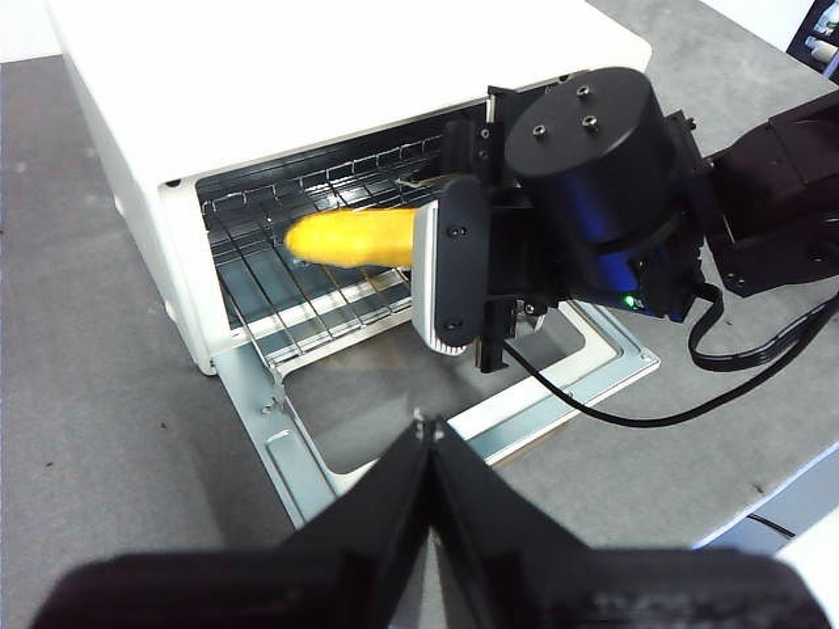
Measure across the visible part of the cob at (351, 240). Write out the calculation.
Physical span ≈ 3.6 cm
Edges: (351, 210), (351, 266)
Apparent span = 266 − 210 = 56 px
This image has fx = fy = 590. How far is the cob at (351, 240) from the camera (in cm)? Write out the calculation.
Distance = focal length × physical span ÷ apparent span = 590 × 3.6 ÷ 56 = 37.9 cm
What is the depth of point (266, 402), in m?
0.395
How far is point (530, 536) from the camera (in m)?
0.081
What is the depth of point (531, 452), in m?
0.441
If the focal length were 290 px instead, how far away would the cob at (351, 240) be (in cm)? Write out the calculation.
Distance = focal length × physical span ÷ apparent span = 290 × 3.6 ÷ 56 = 18.6 cm
